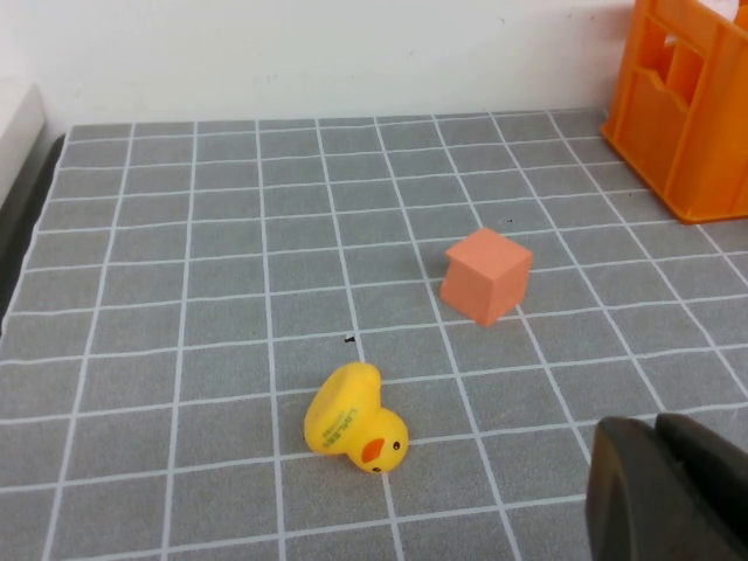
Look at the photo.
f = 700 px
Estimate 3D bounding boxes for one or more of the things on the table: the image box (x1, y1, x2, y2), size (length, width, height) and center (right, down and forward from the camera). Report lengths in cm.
1. yellow rubber duck: [304, 362, 409, 472], [4.9, 4.0, 4.0], [-0.8, 6.9, 34.0] cm

